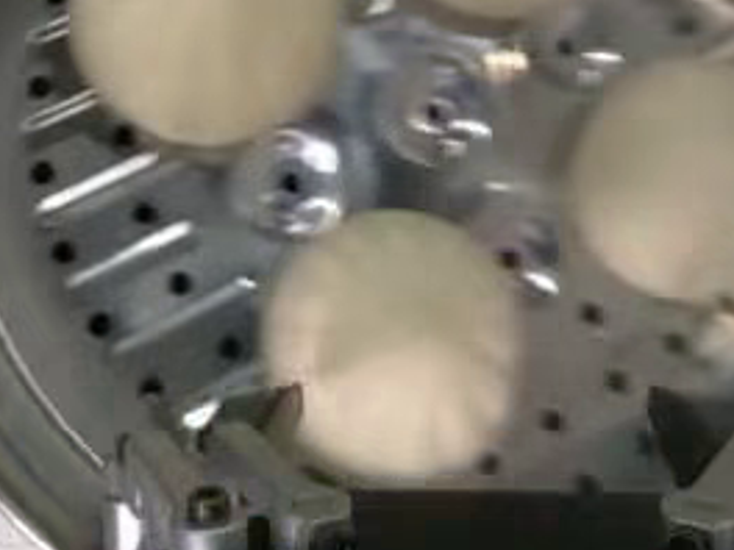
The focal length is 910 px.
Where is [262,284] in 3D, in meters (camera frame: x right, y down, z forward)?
(-0.030, 0.002, 0.273)

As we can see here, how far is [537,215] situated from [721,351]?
73 mm

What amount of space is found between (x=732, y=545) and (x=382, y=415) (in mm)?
109

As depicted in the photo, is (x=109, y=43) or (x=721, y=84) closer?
(x=109, y=43)

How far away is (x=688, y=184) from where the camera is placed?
0.254 m

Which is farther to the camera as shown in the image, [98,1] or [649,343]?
[649,343]

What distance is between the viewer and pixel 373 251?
0.792ft

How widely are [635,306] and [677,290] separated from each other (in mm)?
22

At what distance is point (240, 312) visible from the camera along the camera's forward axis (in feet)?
0.892

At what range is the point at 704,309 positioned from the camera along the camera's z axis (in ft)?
0.948

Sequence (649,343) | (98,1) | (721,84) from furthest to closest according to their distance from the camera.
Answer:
1. (649,343)
2. (721,84)
3. (98,1)

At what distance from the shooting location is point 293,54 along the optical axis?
23.6cm

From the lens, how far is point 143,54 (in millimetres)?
225

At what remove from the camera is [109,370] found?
0.870 feet

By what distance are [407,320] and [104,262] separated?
0.092 metres

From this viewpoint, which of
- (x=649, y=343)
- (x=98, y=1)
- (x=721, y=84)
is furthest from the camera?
(x=649, y=343)

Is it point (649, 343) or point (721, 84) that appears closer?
point (721, 84)

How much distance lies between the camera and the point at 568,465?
0.943 feet

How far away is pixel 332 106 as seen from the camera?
0.277 m

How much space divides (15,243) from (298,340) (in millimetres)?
84

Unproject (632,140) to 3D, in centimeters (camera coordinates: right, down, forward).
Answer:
(7.9, -4.0, 26.4)

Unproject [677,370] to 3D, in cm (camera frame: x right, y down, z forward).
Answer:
(10.0, 3.1, 28.9)

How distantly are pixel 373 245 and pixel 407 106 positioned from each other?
6.0 cm
